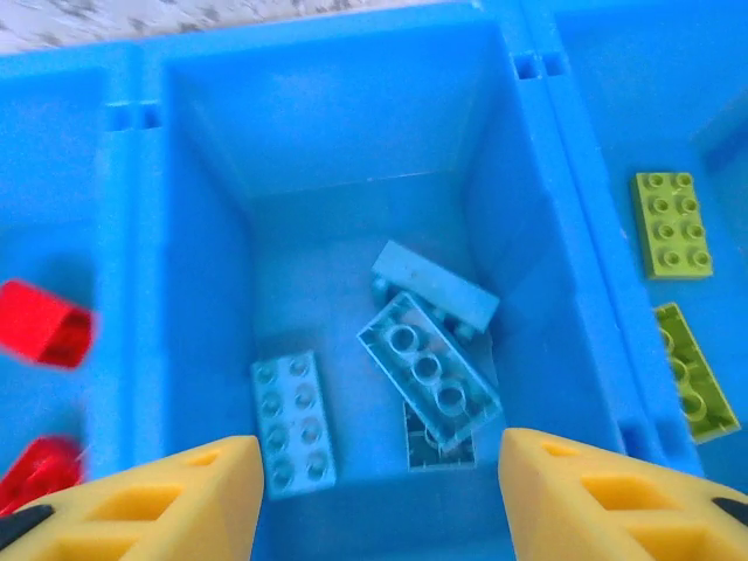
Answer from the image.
A sideways reach starts at the studs-up lime brick at (669,216) and ends at the red lego at (44,330). Which image direction is that, right or left?
left
Tap the red lego at (44,330) on its right side, camera view. Does the red lego at (44,330) end up farther or closer, relative to the lime green lego at (710,415)?
farther
